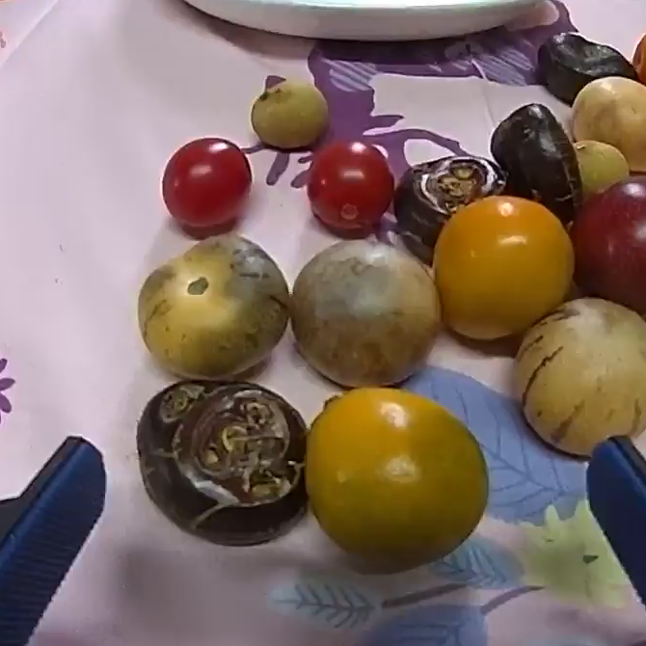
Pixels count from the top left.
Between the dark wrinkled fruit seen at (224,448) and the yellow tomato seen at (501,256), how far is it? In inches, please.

3.2

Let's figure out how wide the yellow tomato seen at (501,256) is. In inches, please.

1.5

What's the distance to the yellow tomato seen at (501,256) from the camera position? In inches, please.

5.8

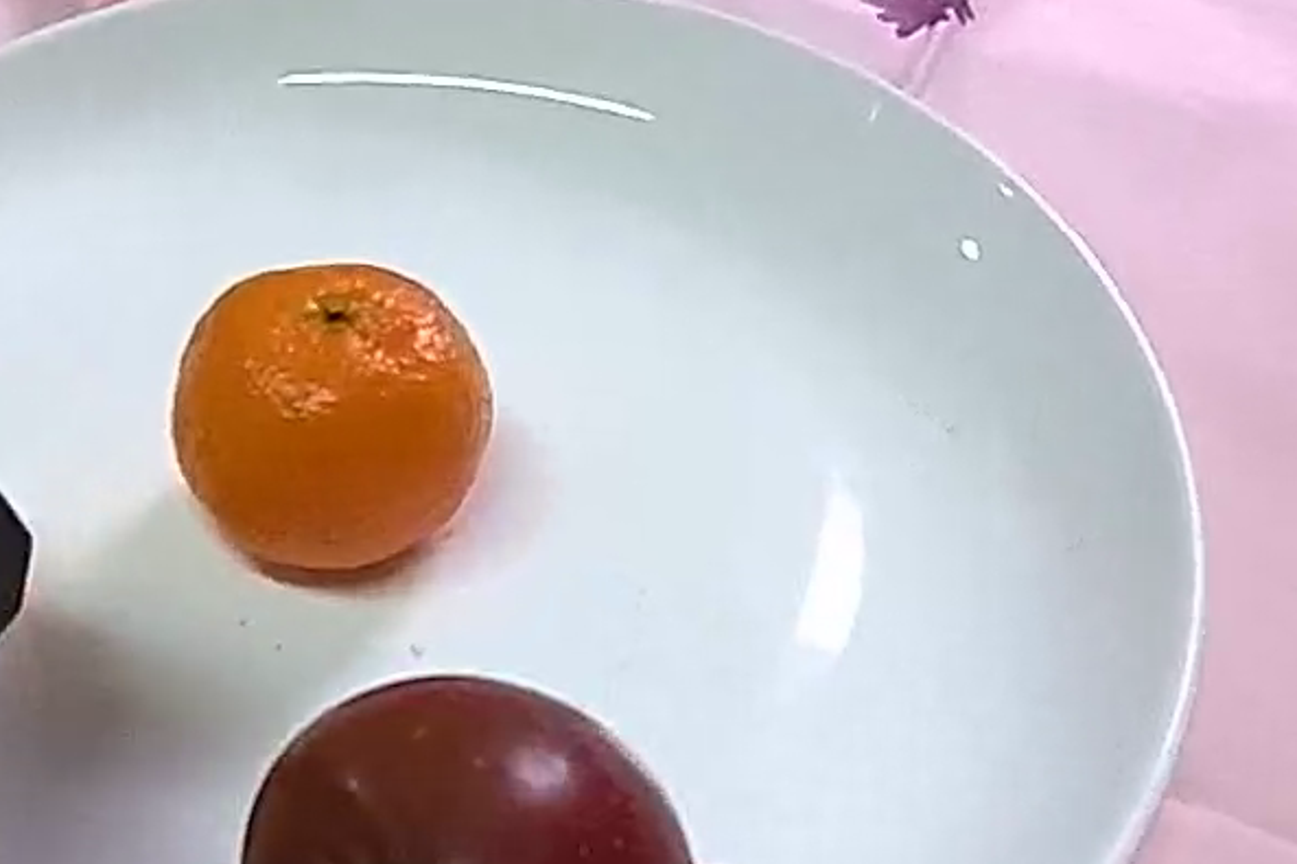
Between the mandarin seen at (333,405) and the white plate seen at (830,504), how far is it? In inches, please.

3.2

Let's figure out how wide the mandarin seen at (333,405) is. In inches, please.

1.8

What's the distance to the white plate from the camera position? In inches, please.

8.3

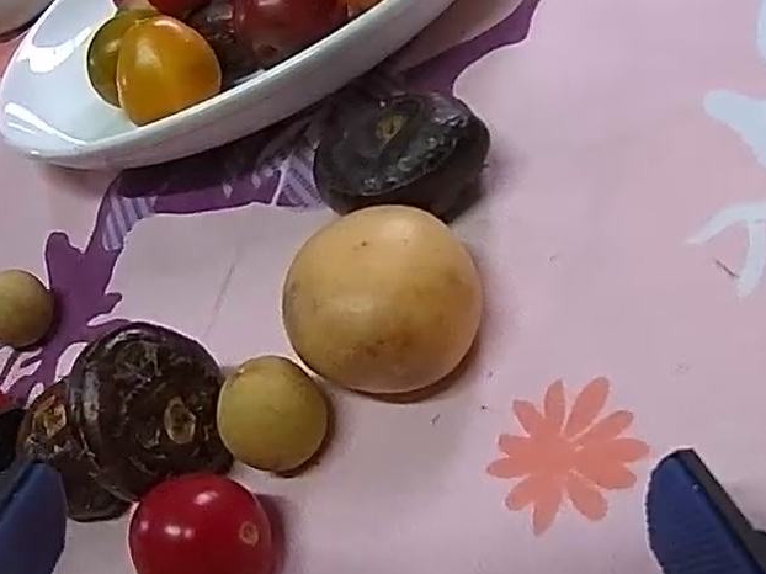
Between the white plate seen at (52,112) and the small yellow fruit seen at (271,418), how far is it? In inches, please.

8.7

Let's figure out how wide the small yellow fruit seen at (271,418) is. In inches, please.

1.0

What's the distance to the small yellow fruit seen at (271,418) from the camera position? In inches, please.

6.4

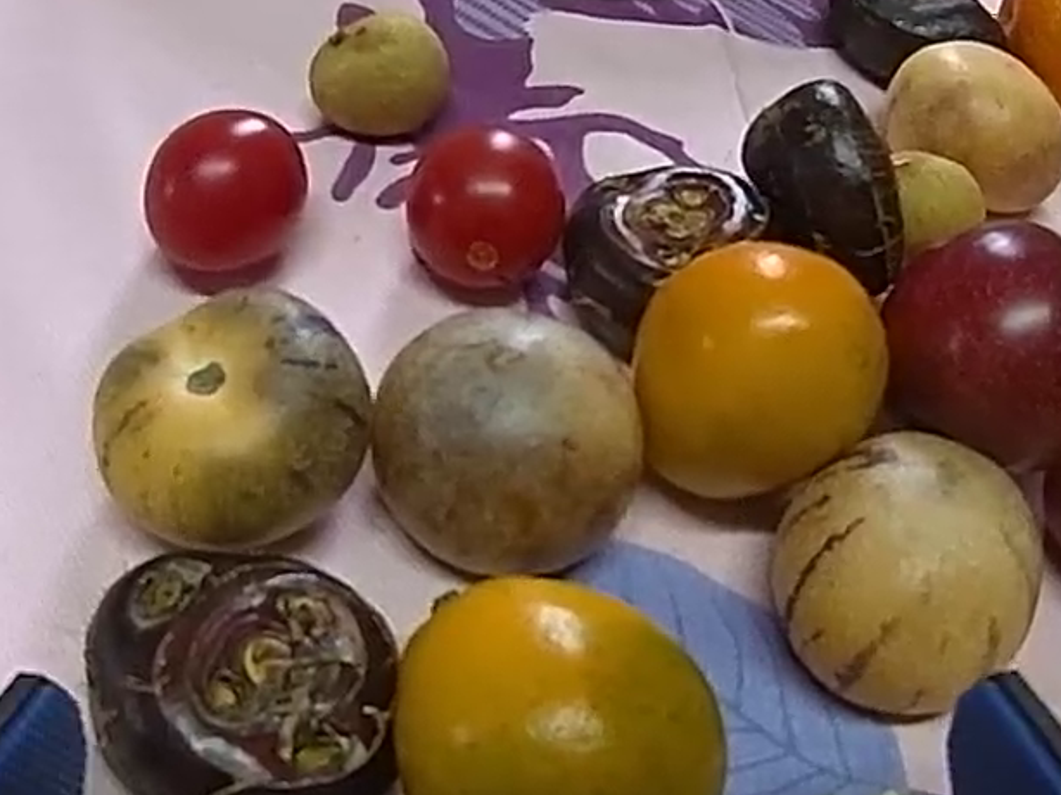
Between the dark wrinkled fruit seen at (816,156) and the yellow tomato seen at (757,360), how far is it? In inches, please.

2.2

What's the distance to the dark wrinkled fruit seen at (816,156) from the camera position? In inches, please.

7.2

